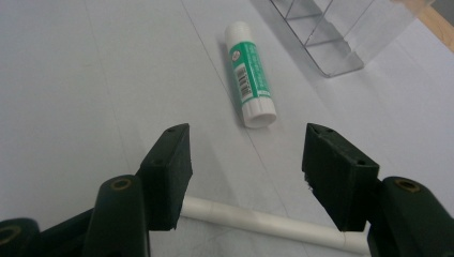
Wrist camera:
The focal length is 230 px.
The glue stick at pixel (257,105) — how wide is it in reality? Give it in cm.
2.2 centimetres or so.
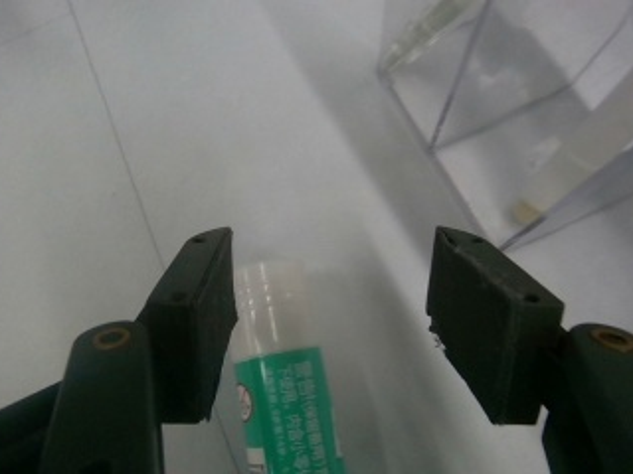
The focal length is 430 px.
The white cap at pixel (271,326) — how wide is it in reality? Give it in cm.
1.8 centimetres or so.
